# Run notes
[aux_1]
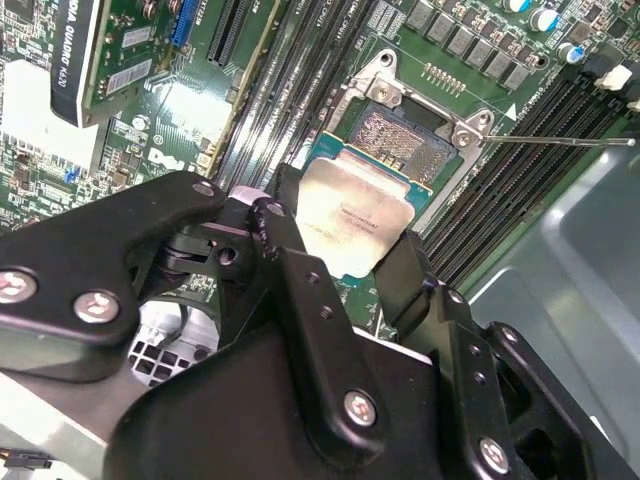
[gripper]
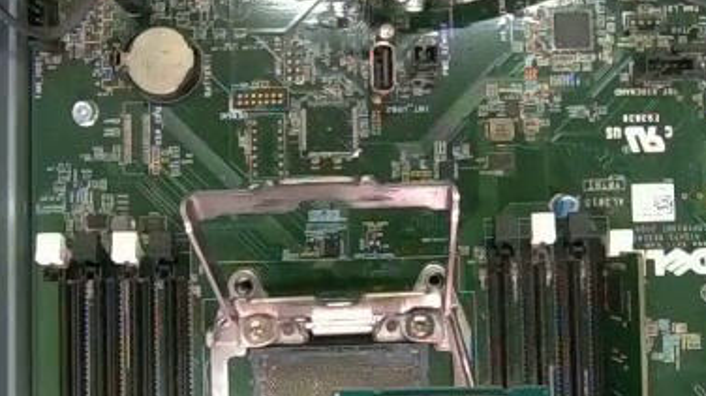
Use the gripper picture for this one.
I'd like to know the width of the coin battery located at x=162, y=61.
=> 2.3 cm
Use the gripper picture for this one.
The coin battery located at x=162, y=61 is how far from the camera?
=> 21.6 cm
